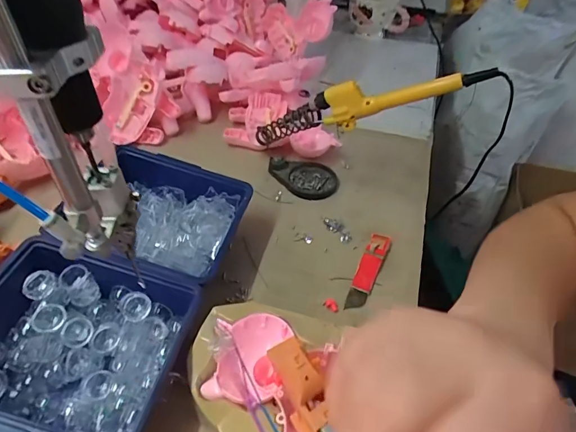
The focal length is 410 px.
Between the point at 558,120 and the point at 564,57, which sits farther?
the point at 564,57

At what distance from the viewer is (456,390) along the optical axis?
12.2 cm

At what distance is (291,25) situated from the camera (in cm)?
69.6

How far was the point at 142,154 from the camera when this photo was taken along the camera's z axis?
1.516 ft

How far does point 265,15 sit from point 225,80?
0.19 m

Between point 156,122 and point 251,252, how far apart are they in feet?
0.90

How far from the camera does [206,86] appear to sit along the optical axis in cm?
60.4

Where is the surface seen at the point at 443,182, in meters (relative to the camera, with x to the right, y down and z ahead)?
(0.351, -0.076, 0.929)

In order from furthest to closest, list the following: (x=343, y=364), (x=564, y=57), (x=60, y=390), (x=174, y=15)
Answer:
(x=564, y=57) → (x=174, y=15) → (x=60, y=390) → (x=343, y=364)

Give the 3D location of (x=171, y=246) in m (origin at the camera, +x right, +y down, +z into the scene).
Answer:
(-0.116, 0.030, 0.410)

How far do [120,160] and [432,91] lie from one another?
1.137ft

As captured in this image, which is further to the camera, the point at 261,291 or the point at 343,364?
the point at 261,291

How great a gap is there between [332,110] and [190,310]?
263 millimetres

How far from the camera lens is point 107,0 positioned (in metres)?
0.62

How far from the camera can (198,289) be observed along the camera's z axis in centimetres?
35.7

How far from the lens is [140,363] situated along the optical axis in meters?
0.34

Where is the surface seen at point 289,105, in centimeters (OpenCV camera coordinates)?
(0.3, -17.2, 64.1)

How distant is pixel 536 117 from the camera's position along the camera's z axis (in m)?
0.83

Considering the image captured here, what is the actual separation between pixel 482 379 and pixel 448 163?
0.83 m

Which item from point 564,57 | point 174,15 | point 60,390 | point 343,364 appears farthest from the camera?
point 564,57

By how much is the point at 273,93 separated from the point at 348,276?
327 millimetres

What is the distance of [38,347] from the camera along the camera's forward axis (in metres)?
0.34
